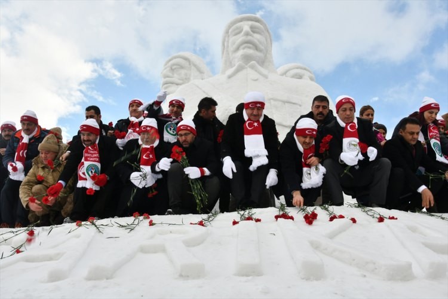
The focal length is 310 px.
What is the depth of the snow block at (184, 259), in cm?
173.5
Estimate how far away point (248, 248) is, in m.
1.900
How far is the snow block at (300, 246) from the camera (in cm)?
186.6
